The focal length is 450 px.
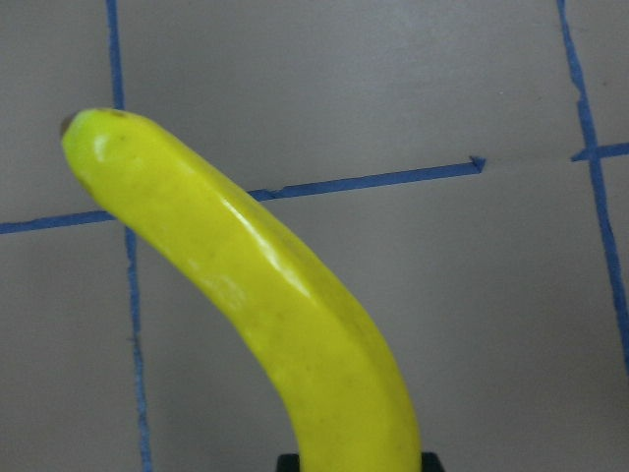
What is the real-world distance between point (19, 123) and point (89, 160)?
0.369m

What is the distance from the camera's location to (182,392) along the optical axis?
379mm

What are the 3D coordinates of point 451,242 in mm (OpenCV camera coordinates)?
(112, 7, 374)

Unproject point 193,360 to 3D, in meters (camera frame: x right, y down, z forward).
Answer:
(-0.103, 0.106, 0.381)

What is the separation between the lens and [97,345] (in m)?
0.389

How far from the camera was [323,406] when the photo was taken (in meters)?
0.118

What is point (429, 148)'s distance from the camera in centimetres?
38.4

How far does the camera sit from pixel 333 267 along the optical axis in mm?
380

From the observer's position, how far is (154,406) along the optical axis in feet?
1.246

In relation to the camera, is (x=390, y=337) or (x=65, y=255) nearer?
(x=390, y=337)

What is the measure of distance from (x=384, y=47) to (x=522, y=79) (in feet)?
0.391

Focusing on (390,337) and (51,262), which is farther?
(51,262)

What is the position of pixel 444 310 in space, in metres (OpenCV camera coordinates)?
(0.105, 0.062, 0.369)

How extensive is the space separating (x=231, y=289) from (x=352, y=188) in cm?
27.6

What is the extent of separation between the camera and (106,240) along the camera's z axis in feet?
1.308

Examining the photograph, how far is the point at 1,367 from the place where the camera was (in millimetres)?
394

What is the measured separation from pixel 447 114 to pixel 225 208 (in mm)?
311

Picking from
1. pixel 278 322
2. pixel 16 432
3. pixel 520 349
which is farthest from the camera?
pixel 16 432

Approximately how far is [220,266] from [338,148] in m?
0.285

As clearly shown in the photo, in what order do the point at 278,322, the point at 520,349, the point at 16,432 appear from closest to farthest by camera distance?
the point at 278,322 → the point at 520,349 → the point at 16,432

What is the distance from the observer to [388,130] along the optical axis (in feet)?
1.274

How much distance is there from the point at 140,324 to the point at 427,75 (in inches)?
12.83
